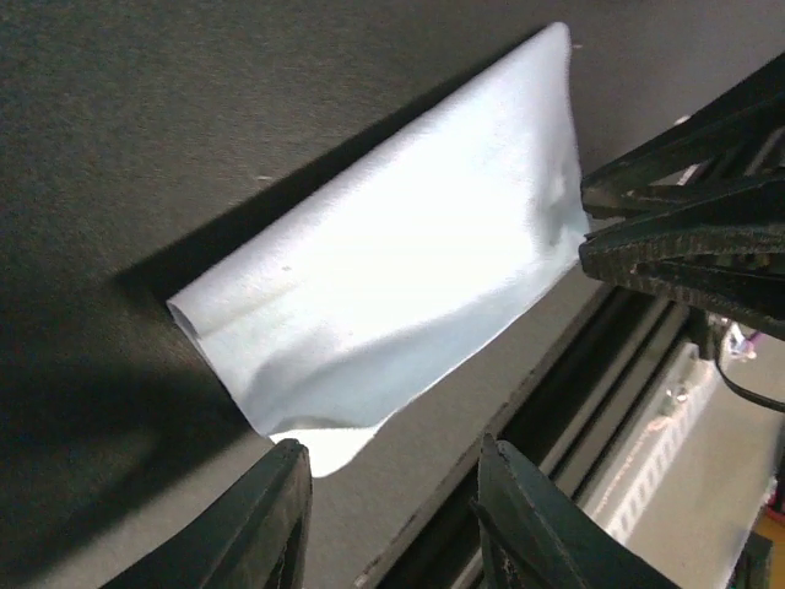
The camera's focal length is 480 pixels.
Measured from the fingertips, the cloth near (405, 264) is 0.052 m away.
